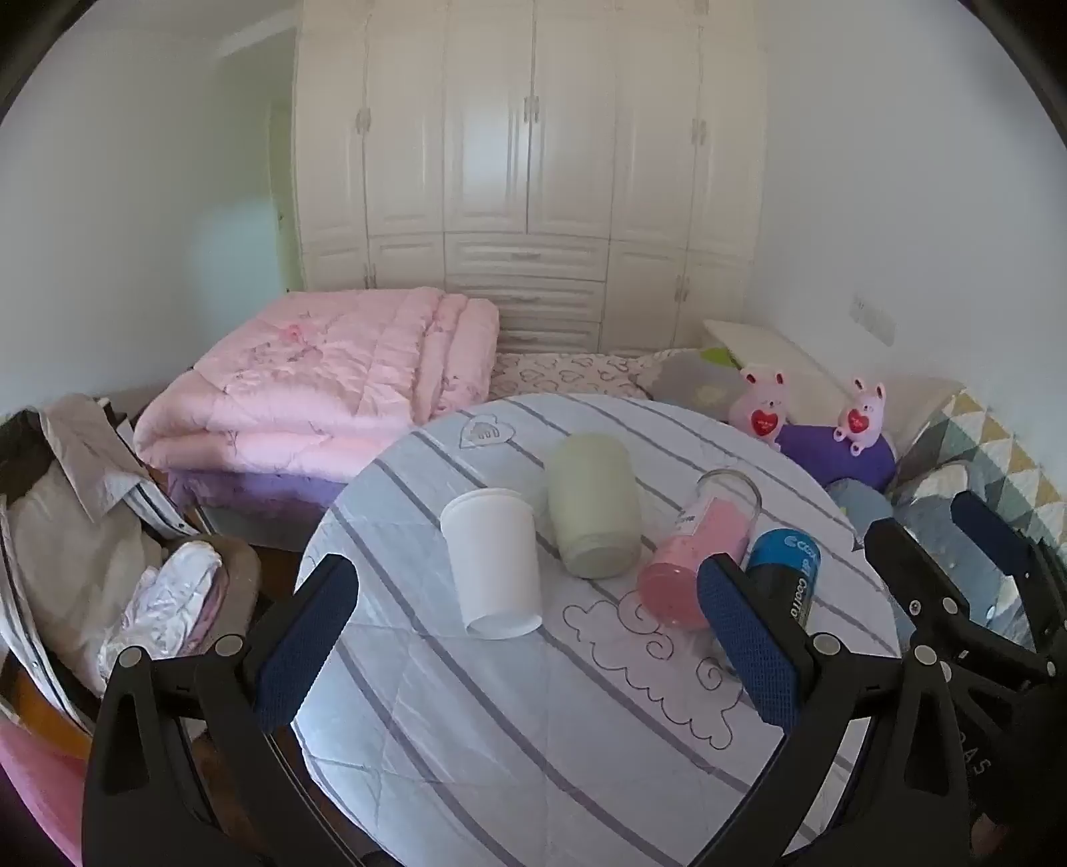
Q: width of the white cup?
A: Just about 2.3 inches.
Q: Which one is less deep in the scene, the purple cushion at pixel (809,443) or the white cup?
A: The closer one is the white cup.
